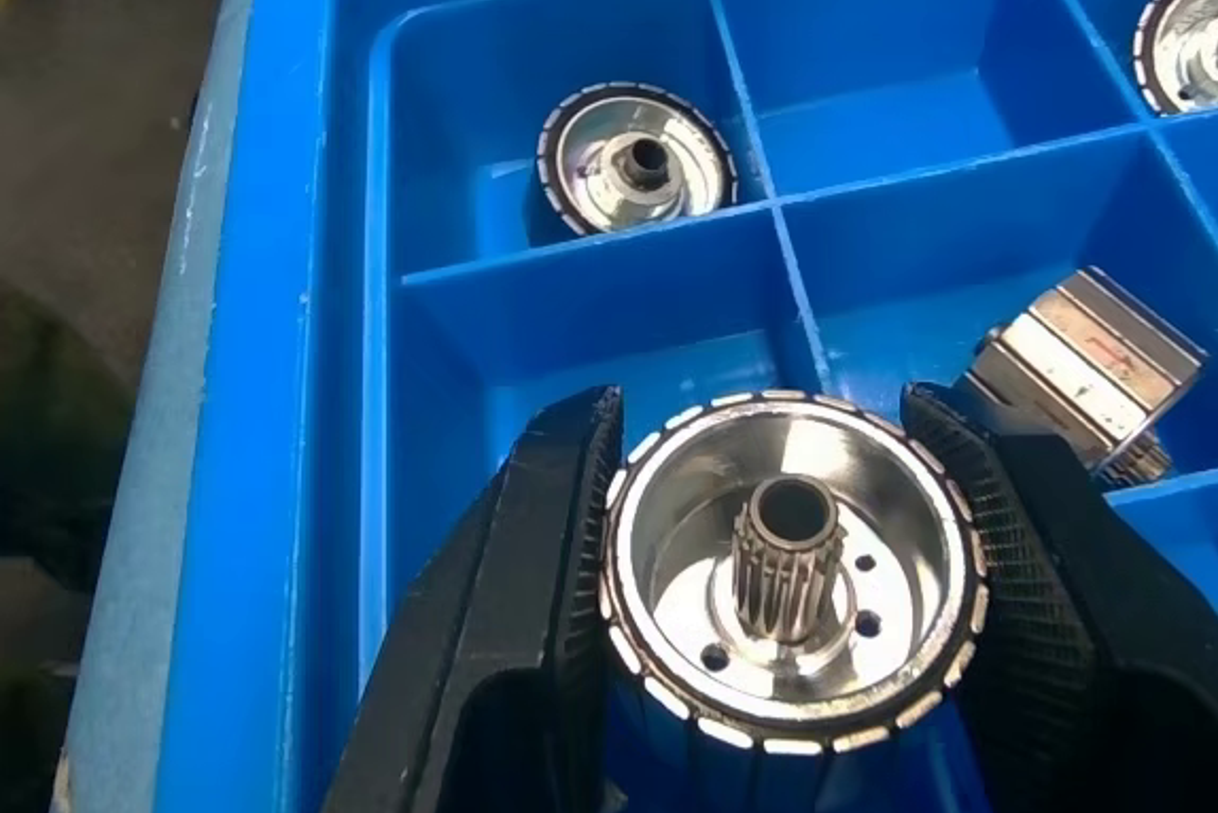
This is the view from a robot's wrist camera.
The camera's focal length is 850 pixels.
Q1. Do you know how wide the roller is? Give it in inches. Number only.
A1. 1.4

